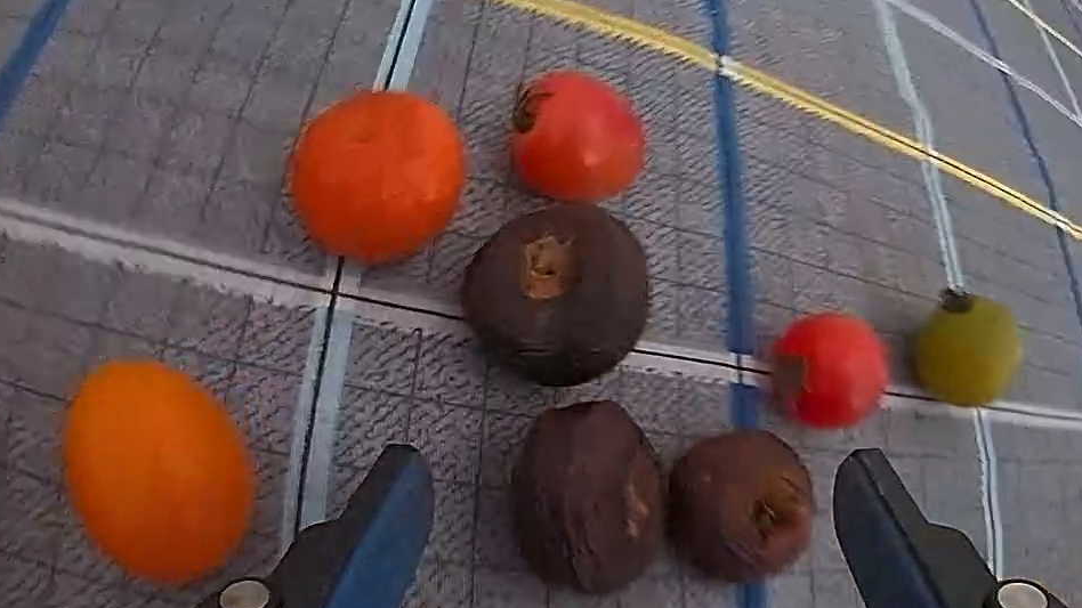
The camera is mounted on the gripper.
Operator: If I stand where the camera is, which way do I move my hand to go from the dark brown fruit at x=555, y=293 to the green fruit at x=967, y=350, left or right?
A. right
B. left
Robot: A. right
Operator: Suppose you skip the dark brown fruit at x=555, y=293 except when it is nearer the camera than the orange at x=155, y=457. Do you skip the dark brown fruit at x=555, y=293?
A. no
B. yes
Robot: B. yes
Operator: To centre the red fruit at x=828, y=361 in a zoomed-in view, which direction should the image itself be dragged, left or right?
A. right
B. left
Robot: B. left
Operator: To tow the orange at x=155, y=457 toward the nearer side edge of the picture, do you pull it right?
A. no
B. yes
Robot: A. no
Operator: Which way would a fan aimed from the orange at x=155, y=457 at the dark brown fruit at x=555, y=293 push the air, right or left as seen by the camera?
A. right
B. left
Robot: A. right
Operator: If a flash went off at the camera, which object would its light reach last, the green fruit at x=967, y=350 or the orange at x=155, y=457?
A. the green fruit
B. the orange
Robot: A. the green fruit
